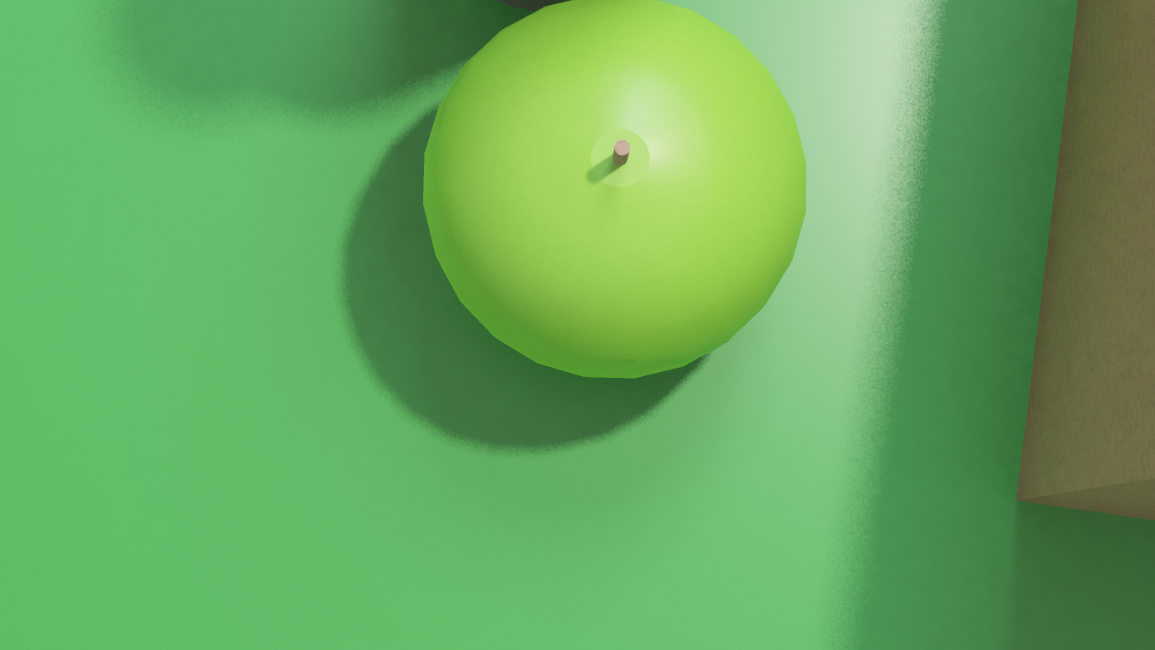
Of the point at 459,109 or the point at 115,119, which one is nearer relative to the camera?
the point at 459,109

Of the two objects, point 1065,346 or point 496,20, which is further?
point 496,20

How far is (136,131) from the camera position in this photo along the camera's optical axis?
0.47m

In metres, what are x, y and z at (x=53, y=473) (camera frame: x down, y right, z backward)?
(0.027, -0.096, -0.464)

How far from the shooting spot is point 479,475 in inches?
18.30

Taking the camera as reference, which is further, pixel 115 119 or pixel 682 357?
pixel 115 119

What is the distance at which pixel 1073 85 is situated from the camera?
0.47 metres

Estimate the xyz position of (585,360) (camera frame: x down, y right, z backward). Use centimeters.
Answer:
(0.6, 0.1, -42.6)

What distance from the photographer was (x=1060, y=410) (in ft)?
1.43

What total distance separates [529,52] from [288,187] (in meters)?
0.07

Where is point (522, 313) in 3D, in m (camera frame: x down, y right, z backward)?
(-0.002, -0.009, -0.421)

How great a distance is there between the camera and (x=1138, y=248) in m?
0.39

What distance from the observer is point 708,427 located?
0.47 m

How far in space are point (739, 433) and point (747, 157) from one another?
6.9 centimetres

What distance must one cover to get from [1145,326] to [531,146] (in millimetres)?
102

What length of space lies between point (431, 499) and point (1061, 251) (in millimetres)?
122

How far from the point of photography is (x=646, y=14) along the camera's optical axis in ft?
1.39

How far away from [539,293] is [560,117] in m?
0.03

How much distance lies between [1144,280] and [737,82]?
0.08m

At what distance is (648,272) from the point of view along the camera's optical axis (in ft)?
1.35

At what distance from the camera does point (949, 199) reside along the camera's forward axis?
47.1 cm
